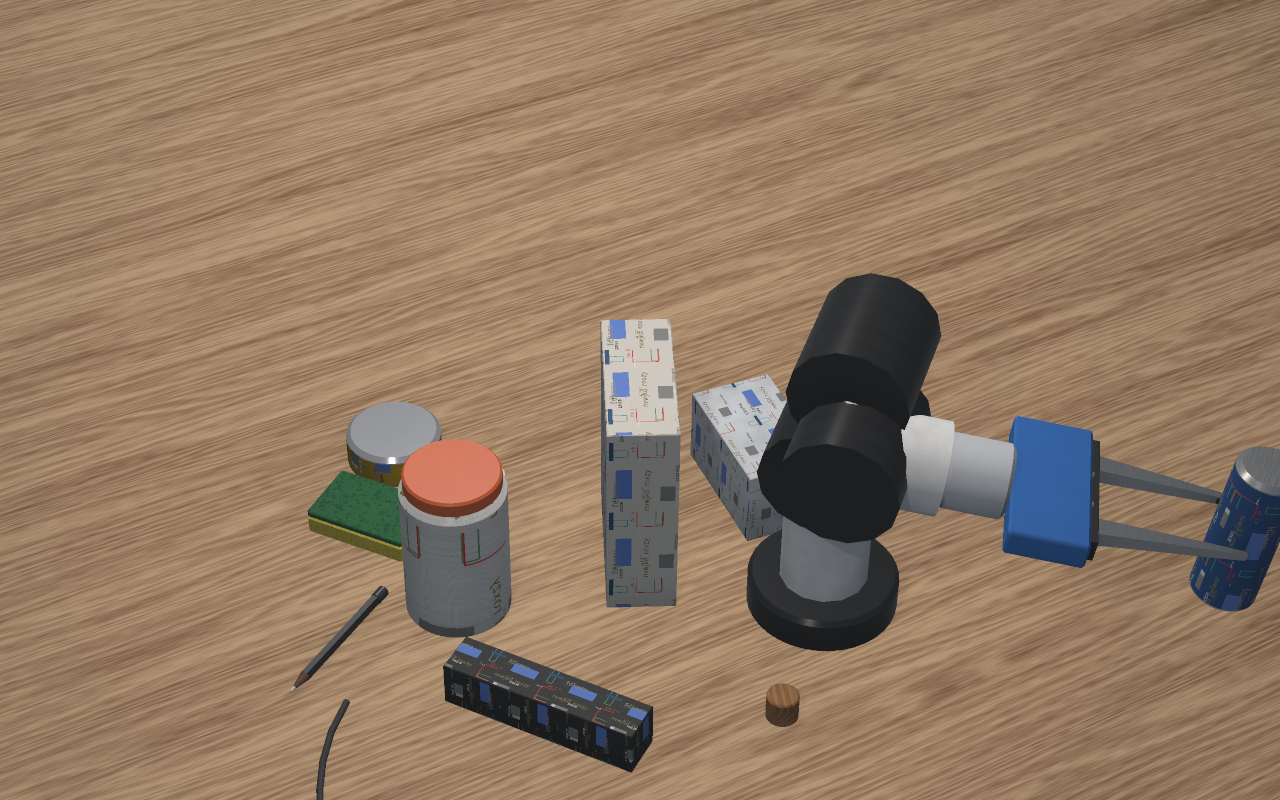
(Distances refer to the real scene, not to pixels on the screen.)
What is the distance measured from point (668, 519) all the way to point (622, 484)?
5.5 cm

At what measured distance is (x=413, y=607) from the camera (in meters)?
2.025

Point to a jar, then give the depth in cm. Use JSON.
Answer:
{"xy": [455, 538], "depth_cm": 195.1}

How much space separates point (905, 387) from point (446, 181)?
838 millimetres

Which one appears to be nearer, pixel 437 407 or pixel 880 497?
pixel 880 497

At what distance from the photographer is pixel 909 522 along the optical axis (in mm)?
2144

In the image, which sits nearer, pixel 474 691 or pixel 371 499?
pixel 474 691

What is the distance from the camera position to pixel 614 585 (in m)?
2.042

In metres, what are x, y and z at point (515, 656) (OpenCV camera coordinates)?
(-0.100, 0.206, 1.957)

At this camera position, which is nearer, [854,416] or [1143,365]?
[854,416]

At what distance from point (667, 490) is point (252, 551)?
15.17 inches

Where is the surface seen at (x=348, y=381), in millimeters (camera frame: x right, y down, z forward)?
(-273, -17, 2286)

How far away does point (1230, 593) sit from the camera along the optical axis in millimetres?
1883

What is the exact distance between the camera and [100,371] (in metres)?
2.294

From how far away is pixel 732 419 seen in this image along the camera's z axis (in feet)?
7.011

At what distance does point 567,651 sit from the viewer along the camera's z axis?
2020 mm

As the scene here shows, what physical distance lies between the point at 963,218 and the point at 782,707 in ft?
2.411

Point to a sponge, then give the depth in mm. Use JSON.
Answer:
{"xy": [359, 515], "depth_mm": 2109}

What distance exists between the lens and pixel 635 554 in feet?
6.628
